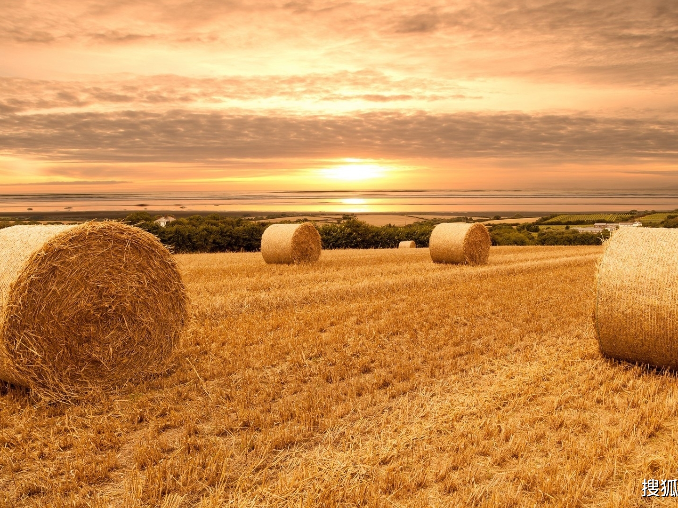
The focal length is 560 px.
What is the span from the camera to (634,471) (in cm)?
436

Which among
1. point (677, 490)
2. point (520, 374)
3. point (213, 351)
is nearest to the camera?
point (677, 490)

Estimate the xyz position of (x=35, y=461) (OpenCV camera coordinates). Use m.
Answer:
(-2.52, 1.72, 4.85)

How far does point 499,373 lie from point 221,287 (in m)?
8.34

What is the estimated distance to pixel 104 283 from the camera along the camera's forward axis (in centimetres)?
726

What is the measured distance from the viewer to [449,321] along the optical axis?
9.64 m

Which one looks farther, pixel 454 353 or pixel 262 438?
pixel 454 353

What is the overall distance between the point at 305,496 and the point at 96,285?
4360 millimetres

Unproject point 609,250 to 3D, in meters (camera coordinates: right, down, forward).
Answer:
(3.41, -0.04, 6.93)

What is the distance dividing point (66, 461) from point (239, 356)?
305cm

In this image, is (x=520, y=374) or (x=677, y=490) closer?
(x=677, y=490)

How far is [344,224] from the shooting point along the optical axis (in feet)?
107

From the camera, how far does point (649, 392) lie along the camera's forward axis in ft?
19.6

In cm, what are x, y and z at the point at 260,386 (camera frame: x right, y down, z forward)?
(-89, 151, 649)

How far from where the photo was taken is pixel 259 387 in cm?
646

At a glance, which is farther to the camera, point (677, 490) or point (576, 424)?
point (576, 424)

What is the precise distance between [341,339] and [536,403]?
3.37 m

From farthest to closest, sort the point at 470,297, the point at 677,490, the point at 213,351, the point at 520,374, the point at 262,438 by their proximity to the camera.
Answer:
the point at 470,297
the point at 213,351
the point at 520,374
the point at 262,438
the point at 677,490

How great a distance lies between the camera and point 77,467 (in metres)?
4.68

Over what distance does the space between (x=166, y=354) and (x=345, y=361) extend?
8.00 ft

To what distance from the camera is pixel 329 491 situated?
413 cm

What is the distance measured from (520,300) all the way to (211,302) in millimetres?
6260

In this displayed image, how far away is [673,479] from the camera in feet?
13.9
